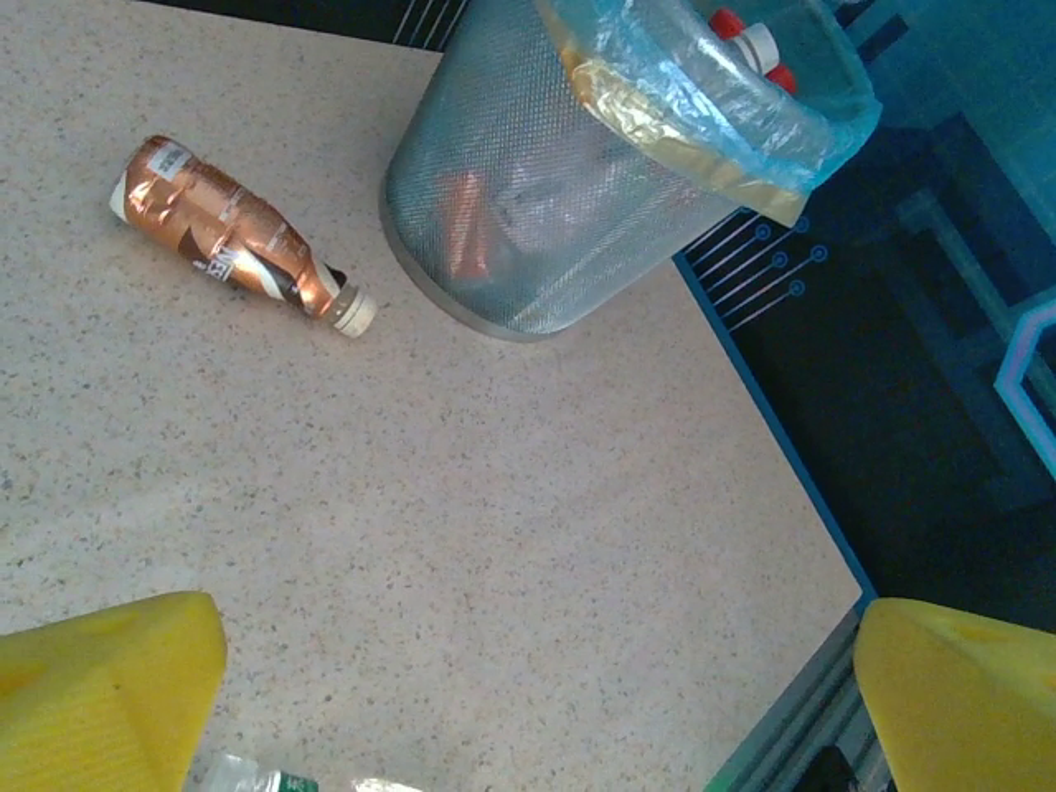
1. After a quarter turn to the right, which edge would the brown-labelled bottle located at 174,197 be closer to, the top or bottom?
A: bottom B: top
B
2. If the brown-labelled bottle located at 174,197 gets towed away from the middle of the image, which side goes first, right or left?
A: left B: right
A
